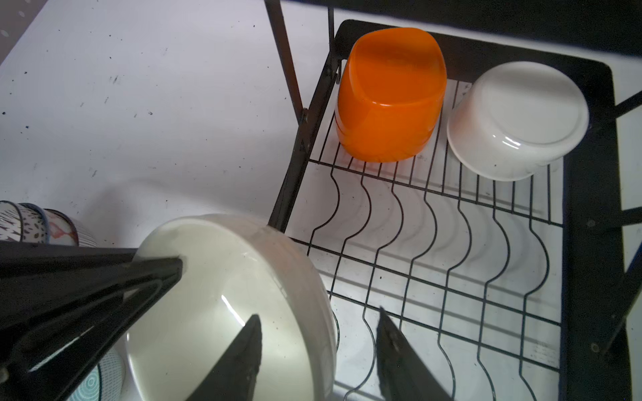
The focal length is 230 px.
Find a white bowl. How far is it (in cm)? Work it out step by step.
Position in the image: (518, 121)
Edge pixels: (487, 71), (543, 166)
Size in pixels = √((543 − 487)² + (166 − 71)²) = 110 px
True size ≈ 9.9 cm
Depth = focal length × true size ÷ size in pixels = 230 × 9.9 ÷ 110 = 20.7 cm
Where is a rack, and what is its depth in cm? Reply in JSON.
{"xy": [580, 216], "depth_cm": 21.2}
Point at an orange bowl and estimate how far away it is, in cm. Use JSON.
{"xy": [393, 81], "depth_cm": 19.9}
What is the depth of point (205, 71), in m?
0.353
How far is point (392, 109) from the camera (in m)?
0.197
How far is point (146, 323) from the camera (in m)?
0.125
